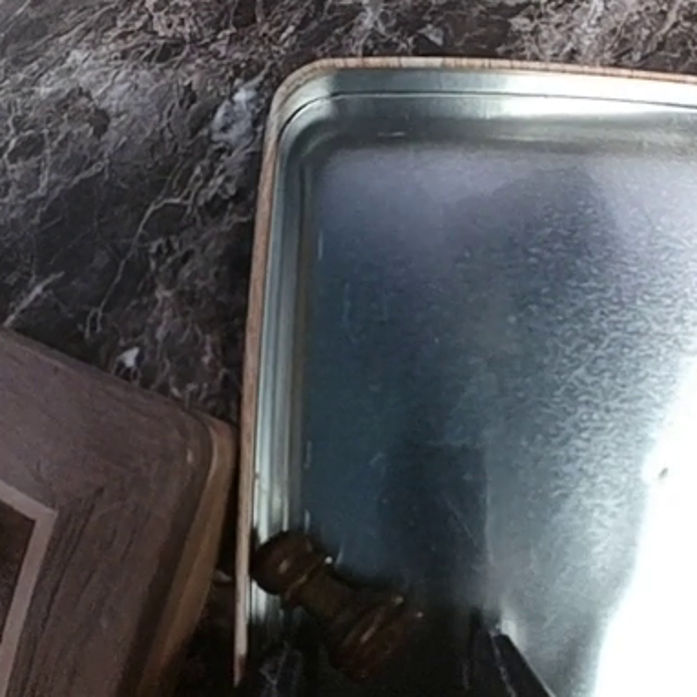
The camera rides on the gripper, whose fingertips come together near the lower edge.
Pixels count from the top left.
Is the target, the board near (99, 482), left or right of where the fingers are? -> left
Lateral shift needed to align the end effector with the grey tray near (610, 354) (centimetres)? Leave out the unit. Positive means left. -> -4.0
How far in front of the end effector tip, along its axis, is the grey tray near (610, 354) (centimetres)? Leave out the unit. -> 3.4
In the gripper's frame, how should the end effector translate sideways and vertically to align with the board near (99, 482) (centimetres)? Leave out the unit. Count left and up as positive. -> (4.3, 3.2)
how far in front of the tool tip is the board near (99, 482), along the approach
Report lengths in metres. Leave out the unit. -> 0.006
